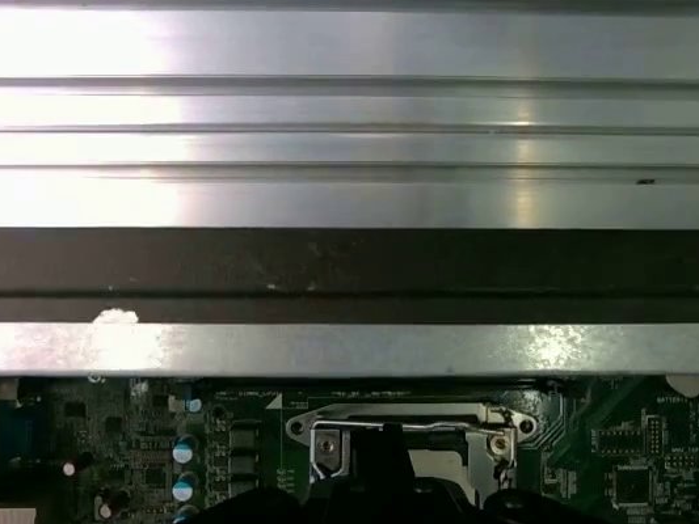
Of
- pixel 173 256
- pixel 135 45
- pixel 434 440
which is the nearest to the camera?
pixel 173 256

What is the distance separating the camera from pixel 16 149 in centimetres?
23.9

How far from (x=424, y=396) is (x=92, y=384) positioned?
13.5 cm

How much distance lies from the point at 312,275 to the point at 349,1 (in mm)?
212

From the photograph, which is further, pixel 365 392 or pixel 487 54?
pixel 487 54

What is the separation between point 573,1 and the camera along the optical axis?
239 millimetres

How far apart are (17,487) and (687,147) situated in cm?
32.5

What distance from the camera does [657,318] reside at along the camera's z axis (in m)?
0.07

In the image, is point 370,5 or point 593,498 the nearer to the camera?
point 593,498

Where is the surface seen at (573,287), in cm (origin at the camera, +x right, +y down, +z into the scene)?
(2.8, 0.3, 6.4)

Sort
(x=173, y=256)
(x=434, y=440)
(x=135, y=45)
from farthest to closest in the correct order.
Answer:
(x=135, y=45) → (x=434, y=440) → (x=173, y=256)

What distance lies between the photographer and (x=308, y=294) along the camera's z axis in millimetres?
64

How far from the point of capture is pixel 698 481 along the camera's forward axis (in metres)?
0.22

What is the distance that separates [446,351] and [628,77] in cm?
23.5

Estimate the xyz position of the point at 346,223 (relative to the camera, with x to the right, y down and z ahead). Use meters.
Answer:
(-0.001, -0.018, 0.247)

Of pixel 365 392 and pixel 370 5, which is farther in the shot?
pixel 370 5

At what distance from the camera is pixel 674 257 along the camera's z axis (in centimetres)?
6.5

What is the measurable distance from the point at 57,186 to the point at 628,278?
25.0cm

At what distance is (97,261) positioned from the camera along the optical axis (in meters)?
0.06

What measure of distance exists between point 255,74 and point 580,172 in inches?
6.32

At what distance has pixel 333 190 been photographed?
24.7 cm

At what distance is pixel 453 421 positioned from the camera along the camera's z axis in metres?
0.21

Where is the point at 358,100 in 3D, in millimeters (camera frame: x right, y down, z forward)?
(4, -76, 241)
